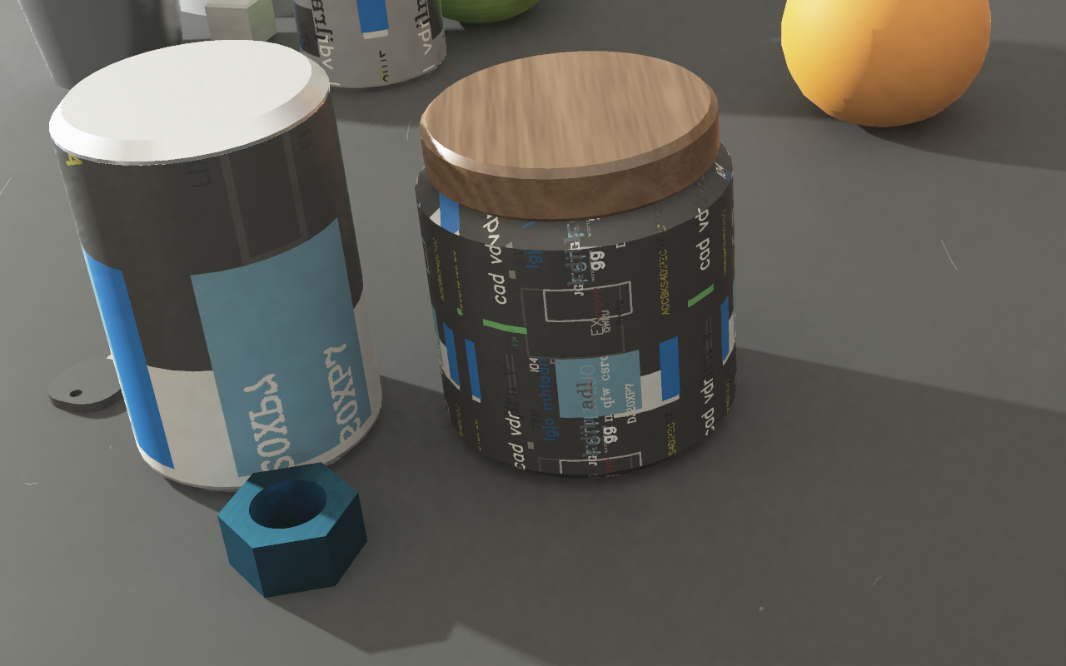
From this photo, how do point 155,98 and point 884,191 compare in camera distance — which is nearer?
point 155,98

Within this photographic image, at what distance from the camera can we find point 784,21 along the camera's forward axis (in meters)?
0.584

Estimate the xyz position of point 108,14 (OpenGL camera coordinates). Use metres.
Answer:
(-0.191, 0.143, -0.677)

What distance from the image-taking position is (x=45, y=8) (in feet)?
2.217

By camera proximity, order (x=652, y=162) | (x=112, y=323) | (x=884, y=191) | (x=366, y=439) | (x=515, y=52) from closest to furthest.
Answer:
(x=652, y=162) < (x=112, y=323) < (x=366, y=439) < (x=884, y=191) < (x=515, y=52)

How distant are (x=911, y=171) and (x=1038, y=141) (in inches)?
2.11

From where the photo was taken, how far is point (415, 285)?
0.521 meters

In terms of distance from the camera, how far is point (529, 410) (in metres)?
0.404

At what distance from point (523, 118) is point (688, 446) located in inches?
4.00

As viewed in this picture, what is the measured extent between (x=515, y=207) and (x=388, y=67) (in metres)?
0.305

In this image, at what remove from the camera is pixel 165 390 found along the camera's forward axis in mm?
409

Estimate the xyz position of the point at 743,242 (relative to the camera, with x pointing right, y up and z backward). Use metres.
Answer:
(0.073, 0.032, -0.526)

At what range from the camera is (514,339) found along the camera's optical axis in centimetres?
39.3

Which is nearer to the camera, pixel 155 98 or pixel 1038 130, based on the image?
pixel 155 98

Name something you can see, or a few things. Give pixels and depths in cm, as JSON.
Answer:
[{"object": "jar", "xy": [580, 260], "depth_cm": 37.6}, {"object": "nut", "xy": [299, 547], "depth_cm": 38.2}]

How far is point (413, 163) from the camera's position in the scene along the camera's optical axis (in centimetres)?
60.4

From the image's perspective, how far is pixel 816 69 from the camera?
0.567 metres

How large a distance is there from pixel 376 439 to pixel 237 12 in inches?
13.44
